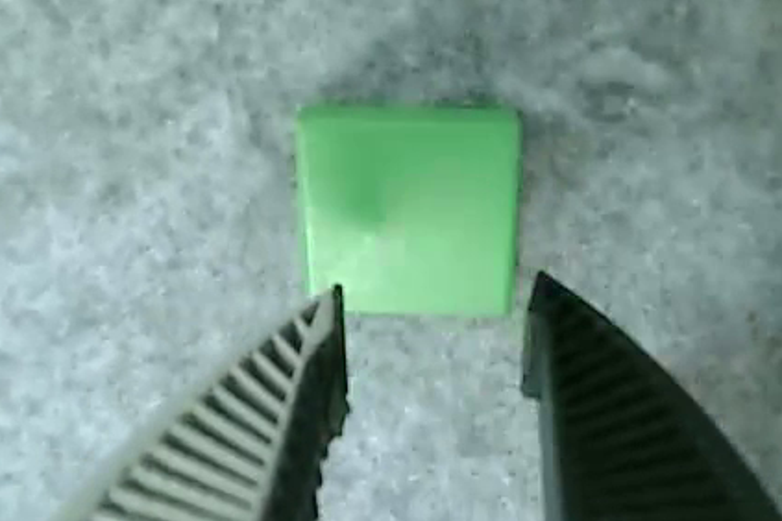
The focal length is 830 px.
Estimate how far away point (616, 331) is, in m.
0.115
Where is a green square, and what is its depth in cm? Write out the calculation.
Pixel: (405, 207)
Opposite edges: (298, 211), (518, 211)
Size in the image = 518 - 298 = 220 px
Actual size: about 3.6 cm
Depth = focal length * actual size / size in the image = 830 * 3.6 / 220 = 13.6 cm
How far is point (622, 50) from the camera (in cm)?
13.5
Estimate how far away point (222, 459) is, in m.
0.091
